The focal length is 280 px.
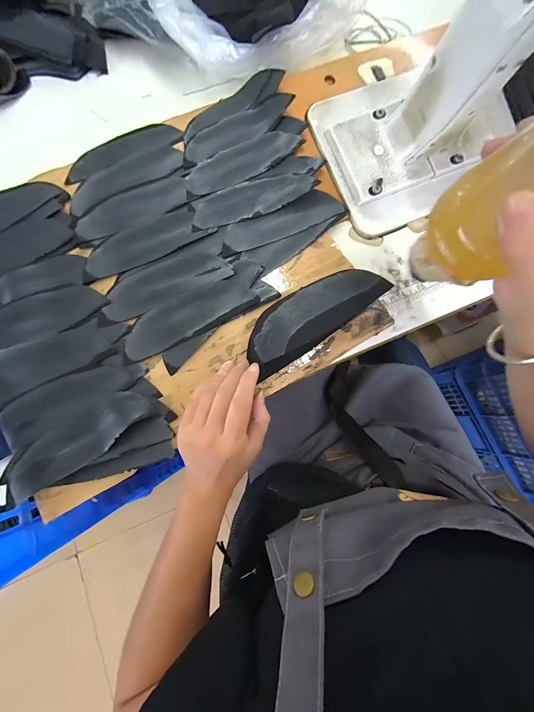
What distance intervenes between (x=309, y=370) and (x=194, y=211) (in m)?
0.222

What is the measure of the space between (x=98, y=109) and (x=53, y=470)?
44.0 centimetres

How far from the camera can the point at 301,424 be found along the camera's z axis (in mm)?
448

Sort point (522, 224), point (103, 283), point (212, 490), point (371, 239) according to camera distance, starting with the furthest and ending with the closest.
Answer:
1. point (371, 239)
2. point (103, 283)
3. point (212, 490)
4. point (522, 224)

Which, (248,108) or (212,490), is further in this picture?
(248,108)

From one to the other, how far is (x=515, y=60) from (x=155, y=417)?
443mm

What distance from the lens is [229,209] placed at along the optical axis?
0.316 metres

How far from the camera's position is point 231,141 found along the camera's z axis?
33.2 cm

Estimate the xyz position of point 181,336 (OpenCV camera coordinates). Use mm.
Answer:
(-90, -20, 290)

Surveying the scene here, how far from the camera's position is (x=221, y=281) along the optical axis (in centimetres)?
30.2

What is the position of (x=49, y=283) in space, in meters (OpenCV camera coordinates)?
(-0.229, -0.077, 0.290)

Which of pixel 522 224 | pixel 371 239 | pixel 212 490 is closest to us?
pixel 522 224

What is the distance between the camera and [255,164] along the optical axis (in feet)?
1.083

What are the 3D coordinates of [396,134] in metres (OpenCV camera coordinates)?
(0.150, -0.258, 0.321)

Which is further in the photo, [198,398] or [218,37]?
[218,37]

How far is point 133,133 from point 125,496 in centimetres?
59.3

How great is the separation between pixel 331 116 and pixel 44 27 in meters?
0.385

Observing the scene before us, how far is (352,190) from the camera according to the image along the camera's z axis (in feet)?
1.066

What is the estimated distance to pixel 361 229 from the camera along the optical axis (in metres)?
0.330

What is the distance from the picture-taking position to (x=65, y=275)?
294 mm

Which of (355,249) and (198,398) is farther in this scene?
(355,249)

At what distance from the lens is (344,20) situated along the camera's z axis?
1.161ft

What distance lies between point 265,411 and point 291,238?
19.7 cm
